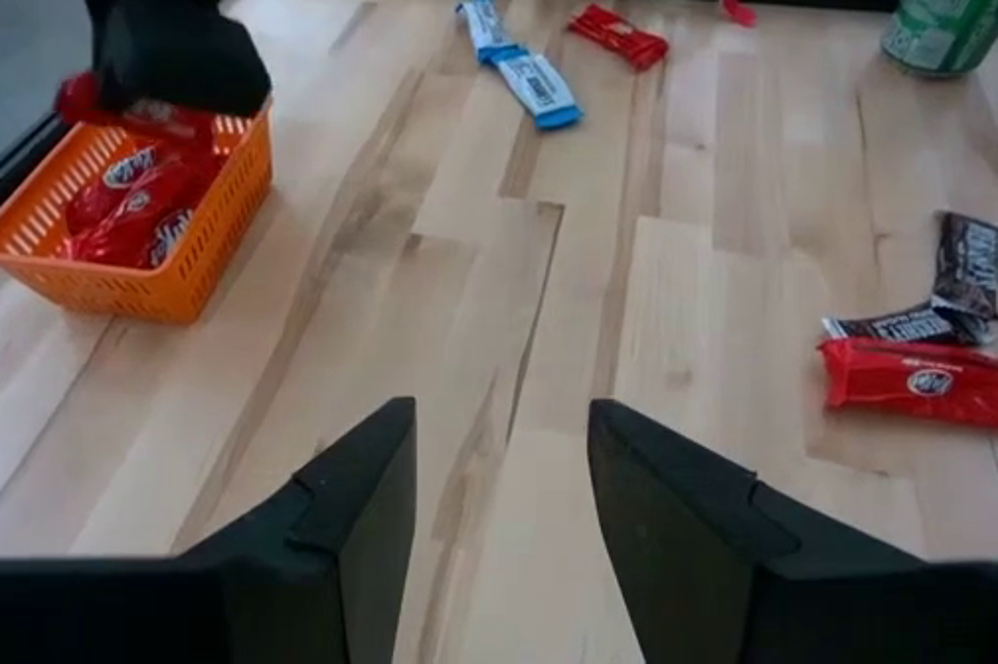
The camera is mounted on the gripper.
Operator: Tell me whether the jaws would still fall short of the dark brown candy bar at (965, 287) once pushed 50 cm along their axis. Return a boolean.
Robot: false
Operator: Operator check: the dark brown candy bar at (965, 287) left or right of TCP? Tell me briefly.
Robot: Should be right.
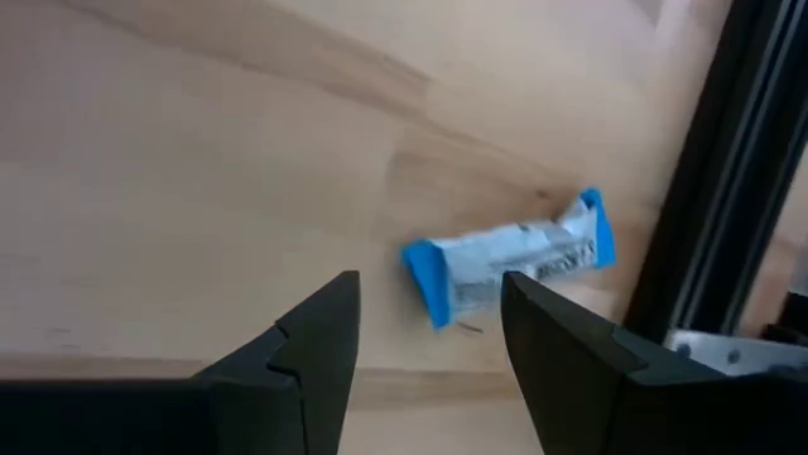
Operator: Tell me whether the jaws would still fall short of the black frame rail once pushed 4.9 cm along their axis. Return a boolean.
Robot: true
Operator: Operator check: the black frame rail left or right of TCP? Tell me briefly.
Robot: Should be right.
